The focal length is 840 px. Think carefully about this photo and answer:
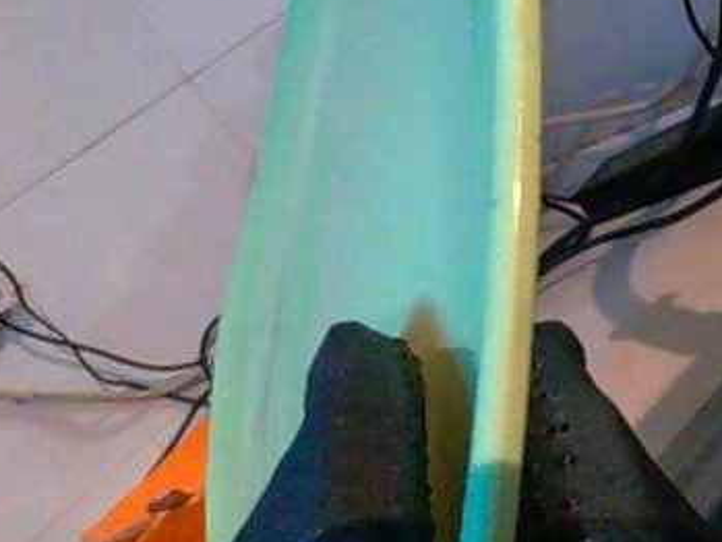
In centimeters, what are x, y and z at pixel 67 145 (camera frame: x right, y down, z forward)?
(-31.5, -13.5, 90.4)

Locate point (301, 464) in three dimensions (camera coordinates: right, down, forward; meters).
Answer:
(-0.005, 0.016, 0.070)

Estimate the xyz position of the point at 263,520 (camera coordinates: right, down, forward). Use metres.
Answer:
(-0.008, 0.020, 0.067)

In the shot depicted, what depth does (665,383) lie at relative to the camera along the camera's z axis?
379 mm

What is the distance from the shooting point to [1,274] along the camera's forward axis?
87.8 cm

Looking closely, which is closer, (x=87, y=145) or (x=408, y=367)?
(x=408, y=367)

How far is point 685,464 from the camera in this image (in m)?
0.315

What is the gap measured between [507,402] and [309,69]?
15.8 cm

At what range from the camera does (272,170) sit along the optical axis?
22.9 centimetres

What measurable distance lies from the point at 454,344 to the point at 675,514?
0.039 m

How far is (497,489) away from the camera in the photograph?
0.211 ft

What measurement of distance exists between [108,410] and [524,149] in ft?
2.954

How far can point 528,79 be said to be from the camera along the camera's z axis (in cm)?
6.8

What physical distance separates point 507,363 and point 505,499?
0.42 inches

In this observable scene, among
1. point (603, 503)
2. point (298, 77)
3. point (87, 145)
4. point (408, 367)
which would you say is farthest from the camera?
point (87, 145)

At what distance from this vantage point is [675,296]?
447mm

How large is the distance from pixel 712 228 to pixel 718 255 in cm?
3.7

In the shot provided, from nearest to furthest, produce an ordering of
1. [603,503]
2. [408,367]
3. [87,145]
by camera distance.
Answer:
[603,503], [408,367], [87,145]

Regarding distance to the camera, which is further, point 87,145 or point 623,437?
point 87,145

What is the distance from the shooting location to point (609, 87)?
0.652 meters

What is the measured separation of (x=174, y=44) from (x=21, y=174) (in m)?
0.218

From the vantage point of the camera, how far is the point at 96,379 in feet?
2.948
